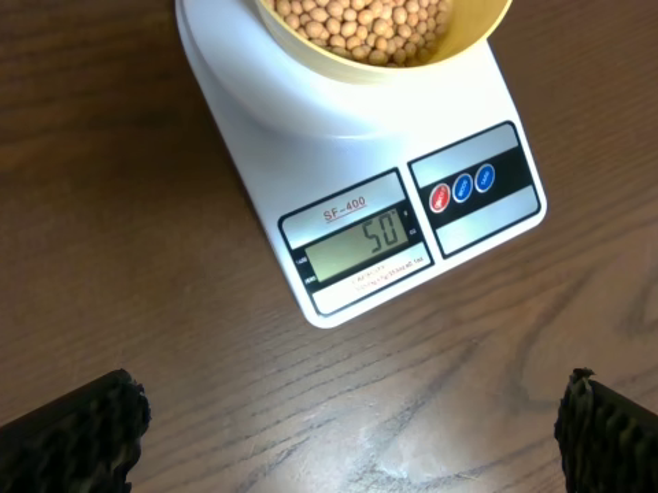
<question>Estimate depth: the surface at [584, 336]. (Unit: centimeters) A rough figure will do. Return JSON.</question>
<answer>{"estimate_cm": 26}</answer>
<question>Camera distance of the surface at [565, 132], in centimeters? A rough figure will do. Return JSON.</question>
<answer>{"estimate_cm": 27}</answer>
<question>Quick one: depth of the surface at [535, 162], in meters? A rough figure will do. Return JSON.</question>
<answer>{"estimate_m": 0.26}</answer>
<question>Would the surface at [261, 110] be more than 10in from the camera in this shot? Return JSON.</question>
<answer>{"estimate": false}</answer>
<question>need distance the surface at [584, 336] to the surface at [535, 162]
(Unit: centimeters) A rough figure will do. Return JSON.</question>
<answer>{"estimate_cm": 11}</answer>
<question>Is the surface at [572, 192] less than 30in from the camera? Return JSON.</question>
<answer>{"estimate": true}</answer>
